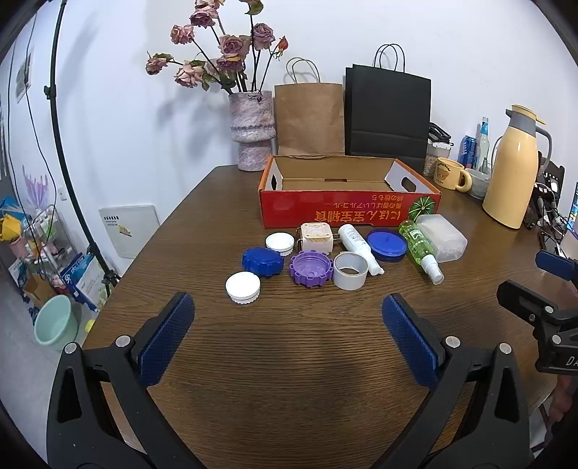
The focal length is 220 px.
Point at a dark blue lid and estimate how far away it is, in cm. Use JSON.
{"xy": [262, 261], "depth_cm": 26.7}
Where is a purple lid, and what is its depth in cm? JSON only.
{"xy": [310, 269], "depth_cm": 27.2}
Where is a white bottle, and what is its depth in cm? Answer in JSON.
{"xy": [352, 240], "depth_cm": 30.2}
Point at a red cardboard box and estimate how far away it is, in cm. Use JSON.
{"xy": [372, 199], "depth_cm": 34.2}
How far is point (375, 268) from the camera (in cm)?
26.1
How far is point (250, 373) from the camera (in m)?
0.173
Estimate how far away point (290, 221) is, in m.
0.368
